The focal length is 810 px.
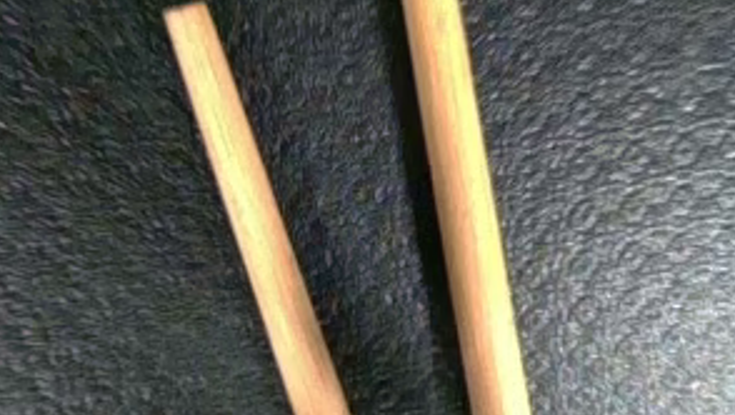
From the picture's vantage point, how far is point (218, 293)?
107 mm

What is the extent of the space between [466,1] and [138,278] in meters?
0.053

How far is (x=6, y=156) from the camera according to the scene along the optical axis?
0.099 metres

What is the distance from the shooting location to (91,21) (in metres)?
0.097

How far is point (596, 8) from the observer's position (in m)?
0.104

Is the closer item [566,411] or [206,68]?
[206,68]

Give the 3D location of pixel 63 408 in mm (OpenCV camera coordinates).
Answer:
(-40, 27, 107)

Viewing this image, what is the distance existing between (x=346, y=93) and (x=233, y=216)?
2.0 cm

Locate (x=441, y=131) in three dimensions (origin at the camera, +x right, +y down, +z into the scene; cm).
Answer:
(0.9, -0.9, 10.3)

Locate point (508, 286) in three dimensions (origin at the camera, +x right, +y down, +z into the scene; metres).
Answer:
(0.020, 0.011, 0.111)

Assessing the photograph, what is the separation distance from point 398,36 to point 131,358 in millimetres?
54

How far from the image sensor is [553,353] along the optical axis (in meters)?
0.115

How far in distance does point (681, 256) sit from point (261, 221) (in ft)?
0.196

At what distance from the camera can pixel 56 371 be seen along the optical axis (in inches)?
4.17

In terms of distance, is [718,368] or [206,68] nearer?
[206,68]

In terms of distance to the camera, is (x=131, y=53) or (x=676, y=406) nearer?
(x=131, y=53)

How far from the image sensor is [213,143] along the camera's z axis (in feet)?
0.328

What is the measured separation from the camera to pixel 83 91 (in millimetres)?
98

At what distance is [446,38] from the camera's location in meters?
0.099

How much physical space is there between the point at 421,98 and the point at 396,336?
0.107ft
